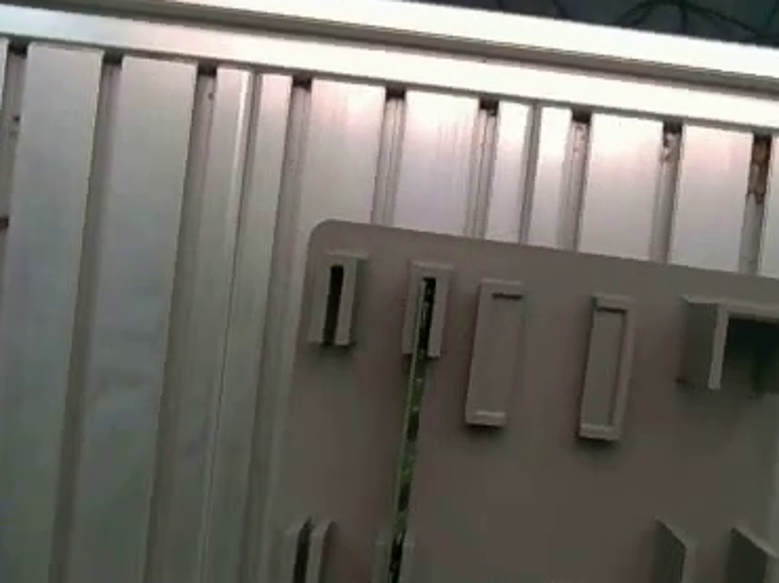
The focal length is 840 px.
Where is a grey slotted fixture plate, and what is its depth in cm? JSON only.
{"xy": [596, 447], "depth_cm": 35.1}
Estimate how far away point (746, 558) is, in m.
0.34
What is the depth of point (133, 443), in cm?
35.0
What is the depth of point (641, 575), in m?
0.35
